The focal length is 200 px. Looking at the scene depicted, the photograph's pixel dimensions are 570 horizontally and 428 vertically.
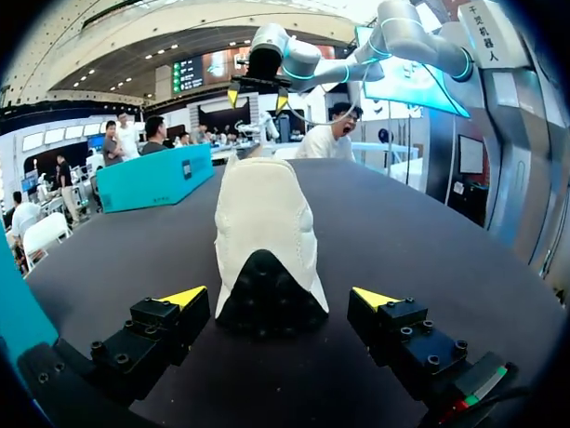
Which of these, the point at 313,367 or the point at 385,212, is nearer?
the point at 313,367

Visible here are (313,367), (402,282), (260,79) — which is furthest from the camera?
(260,79)

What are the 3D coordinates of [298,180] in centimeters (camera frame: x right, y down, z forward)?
(4.2, -9.8, 57.9)

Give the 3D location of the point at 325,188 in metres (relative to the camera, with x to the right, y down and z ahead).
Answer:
(0.104, -0.065, 0.489)

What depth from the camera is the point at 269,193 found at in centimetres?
10.3

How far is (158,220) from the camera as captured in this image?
348 millimetres

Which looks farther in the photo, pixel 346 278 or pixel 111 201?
pixel 111 201

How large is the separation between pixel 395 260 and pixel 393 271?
2.1 cm

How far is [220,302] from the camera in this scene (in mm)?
140

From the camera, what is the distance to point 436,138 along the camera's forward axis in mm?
1355

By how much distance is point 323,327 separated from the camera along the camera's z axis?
0.438ft

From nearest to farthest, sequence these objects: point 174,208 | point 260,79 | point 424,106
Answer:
1. point 260,79
2. point 174,208
3. point 424,106

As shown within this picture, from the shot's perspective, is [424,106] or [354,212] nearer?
[354,212]

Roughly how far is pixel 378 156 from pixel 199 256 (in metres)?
4.275

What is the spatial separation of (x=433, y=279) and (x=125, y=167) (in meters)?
0.656

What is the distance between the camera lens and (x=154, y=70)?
435.4 centimetres

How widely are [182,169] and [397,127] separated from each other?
154.32 inches

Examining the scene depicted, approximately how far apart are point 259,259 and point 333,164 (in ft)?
2.706

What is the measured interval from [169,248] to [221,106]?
6.807 m

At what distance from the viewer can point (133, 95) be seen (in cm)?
459.6

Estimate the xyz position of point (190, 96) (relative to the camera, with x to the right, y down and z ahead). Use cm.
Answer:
(-322.9, -406.9, 531.5)

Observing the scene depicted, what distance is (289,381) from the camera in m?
0.092

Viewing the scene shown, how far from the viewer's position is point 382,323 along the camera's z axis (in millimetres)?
63
